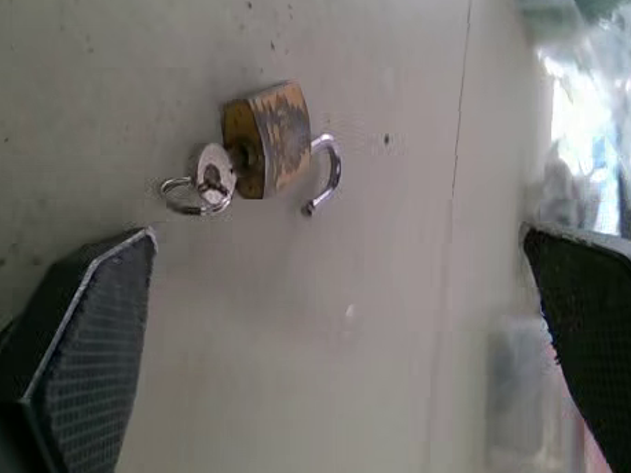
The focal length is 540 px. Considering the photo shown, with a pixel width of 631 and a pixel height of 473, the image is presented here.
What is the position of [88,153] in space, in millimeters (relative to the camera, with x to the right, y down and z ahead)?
(-41, -15, 94)

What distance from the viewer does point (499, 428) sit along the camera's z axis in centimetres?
34.3

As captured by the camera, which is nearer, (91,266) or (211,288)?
(91,266)

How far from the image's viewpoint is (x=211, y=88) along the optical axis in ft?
0.410

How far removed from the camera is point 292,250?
158 millimetres

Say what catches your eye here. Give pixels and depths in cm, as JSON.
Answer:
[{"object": "key", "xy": [209, 178], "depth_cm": 12.1}]

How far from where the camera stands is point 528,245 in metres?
0.105

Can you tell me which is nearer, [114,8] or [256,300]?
[114,8]

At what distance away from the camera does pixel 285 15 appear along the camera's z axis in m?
0.153

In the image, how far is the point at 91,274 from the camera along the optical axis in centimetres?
7.4

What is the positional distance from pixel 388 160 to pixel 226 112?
10.4 centimetres

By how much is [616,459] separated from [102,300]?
0.246 ft

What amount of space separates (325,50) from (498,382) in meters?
0.260

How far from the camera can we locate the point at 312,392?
0.557 ft

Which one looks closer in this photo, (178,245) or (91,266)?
(91,266)

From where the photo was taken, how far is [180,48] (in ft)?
0.379

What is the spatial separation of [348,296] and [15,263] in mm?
126

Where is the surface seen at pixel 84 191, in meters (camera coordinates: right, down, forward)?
(-0.041, -0.008, 0.093)
